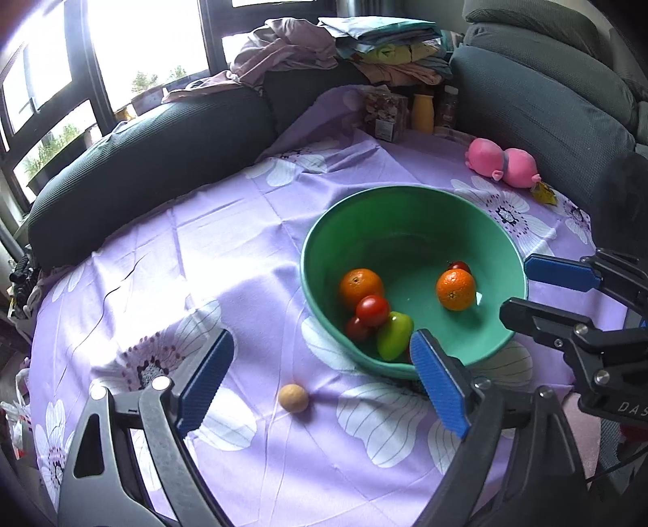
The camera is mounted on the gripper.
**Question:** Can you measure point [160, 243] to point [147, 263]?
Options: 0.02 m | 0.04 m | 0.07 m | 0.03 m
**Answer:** 0.04 m

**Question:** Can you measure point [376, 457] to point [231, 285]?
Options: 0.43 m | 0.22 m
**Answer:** 0.22 m

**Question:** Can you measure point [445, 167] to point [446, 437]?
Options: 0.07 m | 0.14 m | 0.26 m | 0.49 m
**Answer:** 0.49 m

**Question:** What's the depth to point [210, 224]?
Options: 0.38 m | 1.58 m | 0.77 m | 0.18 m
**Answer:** 0.38 m

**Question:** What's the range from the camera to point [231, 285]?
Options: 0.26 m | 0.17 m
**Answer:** 0.26 m

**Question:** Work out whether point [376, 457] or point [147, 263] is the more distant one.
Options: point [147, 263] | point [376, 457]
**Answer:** point [147, 263]

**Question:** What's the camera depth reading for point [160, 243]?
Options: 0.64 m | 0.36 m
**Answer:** 0.36 m

